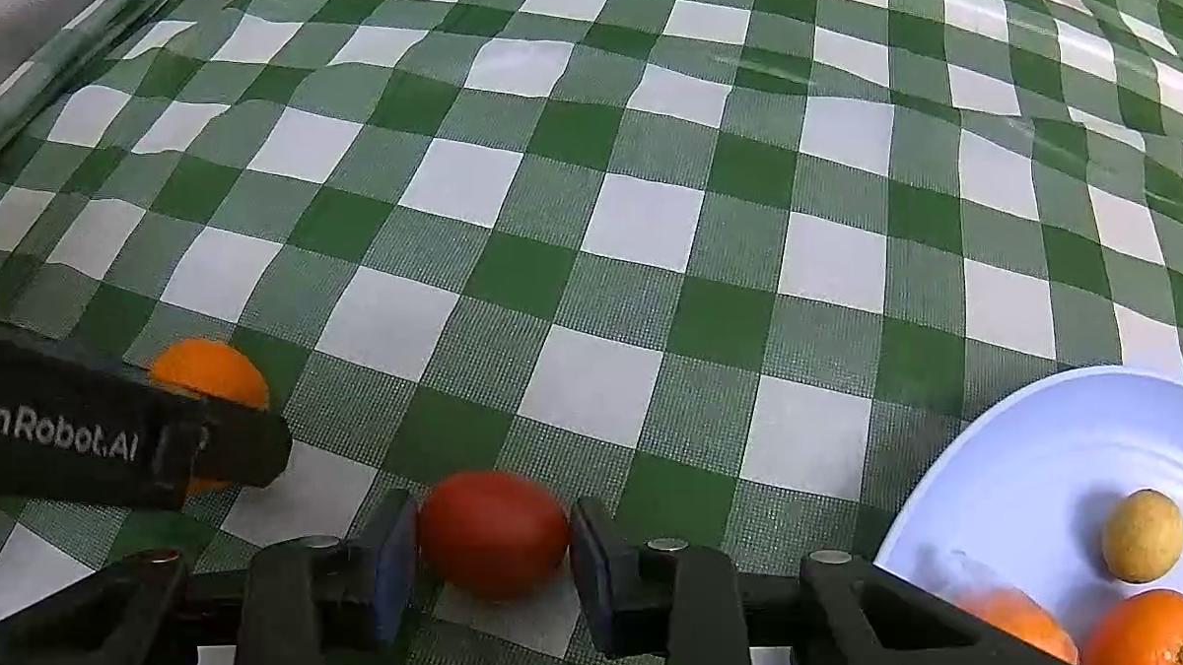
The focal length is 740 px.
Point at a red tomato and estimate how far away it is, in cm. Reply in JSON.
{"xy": [495, 533], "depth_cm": 13.4}
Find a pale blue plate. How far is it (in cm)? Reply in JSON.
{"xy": [1023, 436], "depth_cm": 15.2}
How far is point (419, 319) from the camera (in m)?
0.21
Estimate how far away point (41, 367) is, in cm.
8.1
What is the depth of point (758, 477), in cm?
17.9
